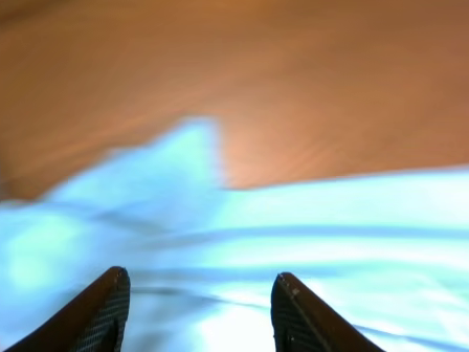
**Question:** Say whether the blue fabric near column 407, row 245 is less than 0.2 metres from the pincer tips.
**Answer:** Nope

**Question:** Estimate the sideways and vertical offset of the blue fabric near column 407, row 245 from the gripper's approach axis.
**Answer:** 0.209 metres to the right, then 0.154 metres down

